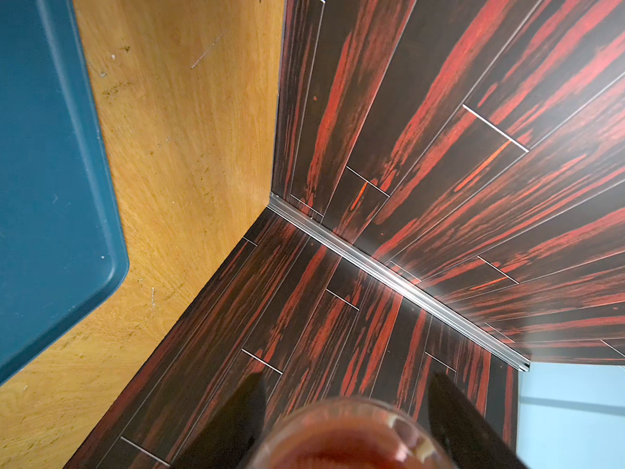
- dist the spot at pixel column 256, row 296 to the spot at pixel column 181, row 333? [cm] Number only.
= 17.7
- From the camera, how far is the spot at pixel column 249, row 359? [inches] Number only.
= 25.1
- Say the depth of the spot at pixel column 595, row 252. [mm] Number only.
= 382
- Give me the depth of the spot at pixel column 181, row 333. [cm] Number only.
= 62.7
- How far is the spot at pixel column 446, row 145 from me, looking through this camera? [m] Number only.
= 0.391
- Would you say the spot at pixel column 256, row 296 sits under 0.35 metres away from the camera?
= no
